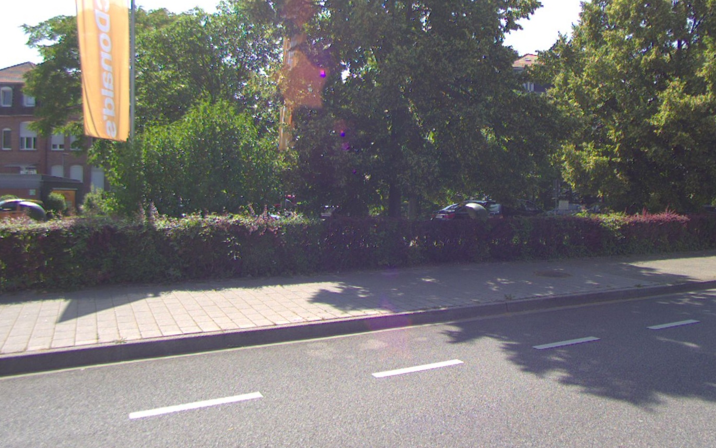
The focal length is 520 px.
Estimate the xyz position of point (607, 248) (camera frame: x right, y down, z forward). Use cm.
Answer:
(639, 61, 1324)

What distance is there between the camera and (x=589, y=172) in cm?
1762

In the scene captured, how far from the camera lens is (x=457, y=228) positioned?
1078 cm

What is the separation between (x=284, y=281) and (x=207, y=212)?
249 cm

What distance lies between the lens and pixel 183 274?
8.43 metres

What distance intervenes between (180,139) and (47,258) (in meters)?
3.21

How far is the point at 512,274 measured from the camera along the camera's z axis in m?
9.44

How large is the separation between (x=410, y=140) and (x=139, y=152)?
229 inches

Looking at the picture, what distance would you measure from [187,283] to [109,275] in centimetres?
115

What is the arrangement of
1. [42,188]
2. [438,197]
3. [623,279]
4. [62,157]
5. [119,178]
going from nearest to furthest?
[623,279] → [119,178] → [438,197] → [42,188] → [62,157]

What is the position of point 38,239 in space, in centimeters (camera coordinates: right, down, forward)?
(-454, 20, 740)

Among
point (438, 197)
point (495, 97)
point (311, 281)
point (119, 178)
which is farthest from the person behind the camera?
point (438, 197)

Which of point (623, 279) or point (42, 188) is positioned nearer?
point (623, 279)

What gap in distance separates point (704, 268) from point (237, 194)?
32.6ft

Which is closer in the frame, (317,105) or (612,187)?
(317,105)

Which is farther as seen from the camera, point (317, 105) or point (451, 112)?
point (317, 105)

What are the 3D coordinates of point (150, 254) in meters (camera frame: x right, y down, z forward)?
(-3.23, 0.46, 8.13)

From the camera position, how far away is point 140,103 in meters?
14.3

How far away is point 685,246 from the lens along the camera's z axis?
14.9 m

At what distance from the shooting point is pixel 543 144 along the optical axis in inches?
454

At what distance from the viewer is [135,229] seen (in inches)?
315

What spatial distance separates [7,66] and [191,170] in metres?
58.9

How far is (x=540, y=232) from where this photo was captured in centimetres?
1201
